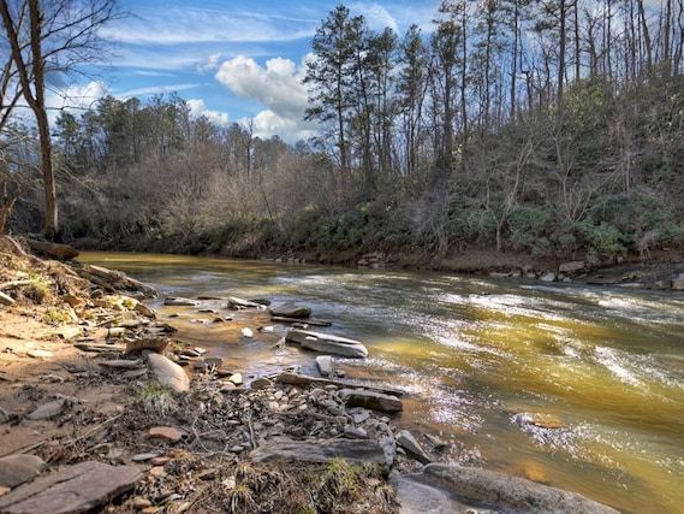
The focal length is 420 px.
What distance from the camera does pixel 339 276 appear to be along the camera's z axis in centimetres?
1687

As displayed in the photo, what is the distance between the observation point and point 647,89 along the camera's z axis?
63.7ft

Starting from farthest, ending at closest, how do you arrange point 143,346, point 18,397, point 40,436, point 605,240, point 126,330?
point 605,240, point 126,330, point 143,346, point 18,397, point 40,436

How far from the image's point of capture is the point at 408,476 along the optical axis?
9.39ft

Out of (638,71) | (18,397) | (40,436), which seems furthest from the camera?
(638,71)

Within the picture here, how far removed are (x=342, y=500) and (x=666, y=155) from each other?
67.4 feet

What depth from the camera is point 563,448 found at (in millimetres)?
3476

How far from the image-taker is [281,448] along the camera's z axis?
2919 mm

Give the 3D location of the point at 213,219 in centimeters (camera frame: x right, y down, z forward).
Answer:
(-978, -284, 3193)

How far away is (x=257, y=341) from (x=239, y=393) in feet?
7.92

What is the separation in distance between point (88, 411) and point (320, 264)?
66.4 feet

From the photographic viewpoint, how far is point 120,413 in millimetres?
3270

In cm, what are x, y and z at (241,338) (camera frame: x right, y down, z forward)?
(-164, 133, 680)

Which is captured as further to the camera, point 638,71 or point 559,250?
point 638,71

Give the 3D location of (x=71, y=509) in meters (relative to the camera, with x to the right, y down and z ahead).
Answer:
(-1.31, 1.23, 2.06)

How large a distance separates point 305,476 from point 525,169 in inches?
779

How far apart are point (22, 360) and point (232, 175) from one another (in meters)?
34.3

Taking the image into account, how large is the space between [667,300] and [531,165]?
10602mm

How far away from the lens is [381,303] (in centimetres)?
1051

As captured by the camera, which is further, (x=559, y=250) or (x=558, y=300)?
(x=559, y=250)

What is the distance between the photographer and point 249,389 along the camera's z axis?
4463 millimetres

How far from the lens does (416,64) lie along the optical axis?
2664 centimetres
